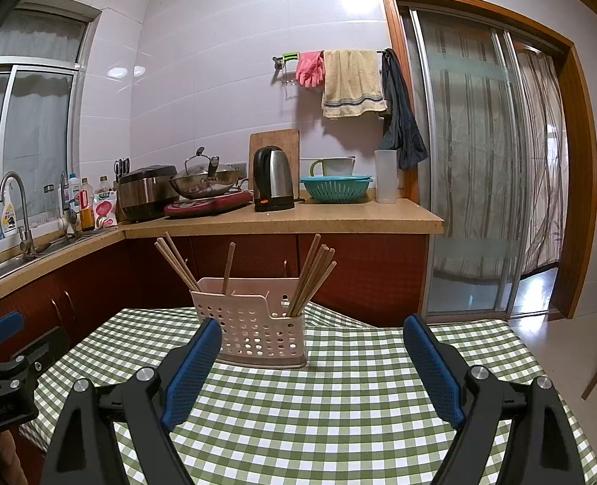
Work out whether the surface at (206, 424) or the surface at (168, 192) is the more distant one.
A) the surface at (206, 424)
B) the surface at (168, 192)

B

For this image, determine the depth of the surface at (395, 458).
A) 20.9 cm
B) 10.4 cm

A

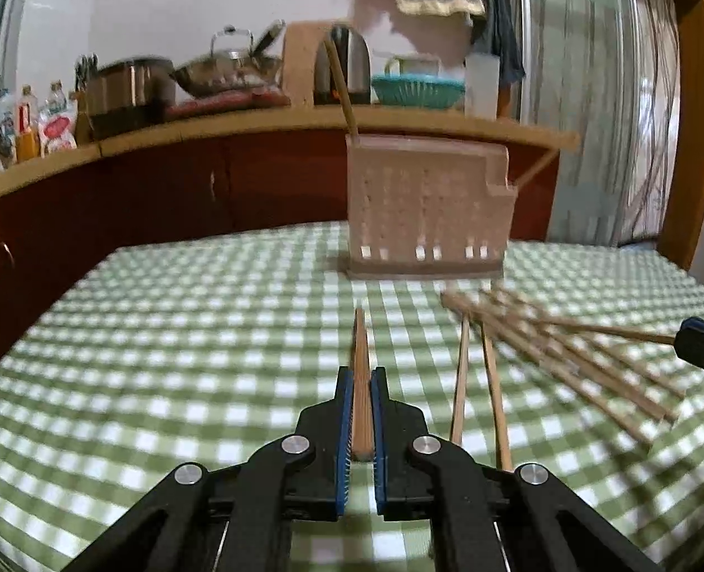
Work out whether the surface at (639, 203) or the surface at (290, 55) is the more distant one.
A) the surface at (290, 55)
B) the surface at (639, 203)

B

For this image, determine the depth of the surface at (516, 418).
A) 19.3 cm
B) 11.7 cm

A

